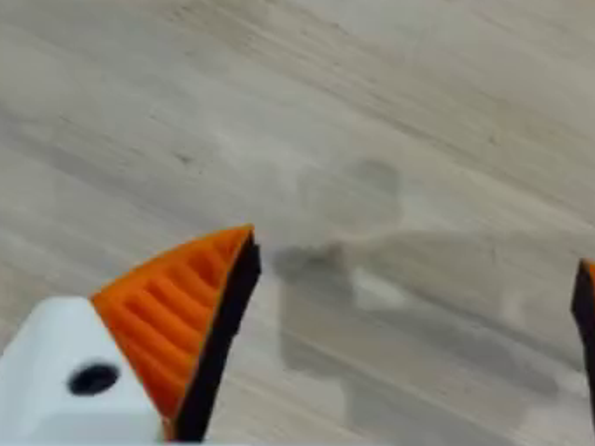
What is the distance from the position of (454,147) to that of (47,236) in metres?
0.26

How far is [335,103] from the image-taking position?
1.335ft

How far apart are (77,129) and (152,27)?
80 millimetres

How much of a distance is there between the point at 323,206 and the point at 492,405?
165 mm

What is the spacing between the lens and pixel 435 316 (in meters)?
0.40

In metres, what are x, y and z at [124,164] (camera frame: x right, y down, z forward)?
(-0.107, -0.037, 0.419)

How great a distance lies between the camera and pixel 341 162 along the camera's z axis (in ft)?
1.33

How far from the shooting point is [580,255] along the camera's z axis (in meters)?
0.39

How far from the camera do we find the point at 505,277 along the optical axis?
395mm

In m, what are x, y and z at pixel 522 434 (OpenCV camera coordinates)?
(0.142, 0.134, 0.392)

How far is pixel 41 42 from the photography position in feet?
1.40

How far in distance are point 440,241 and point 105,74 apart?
9.33 inches

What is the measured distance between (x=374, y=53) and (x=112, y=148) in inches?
6.93

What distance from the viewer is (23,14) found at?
42.6cm

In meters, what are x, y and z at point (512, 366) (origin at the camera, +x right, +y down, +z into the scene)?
(0.136, 0.092, 0.393)

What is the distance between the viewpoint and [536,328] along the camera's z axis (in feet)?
1.29

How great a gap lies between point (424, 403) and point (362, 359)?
0.05 m

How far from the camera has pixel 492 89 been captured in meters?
0.40
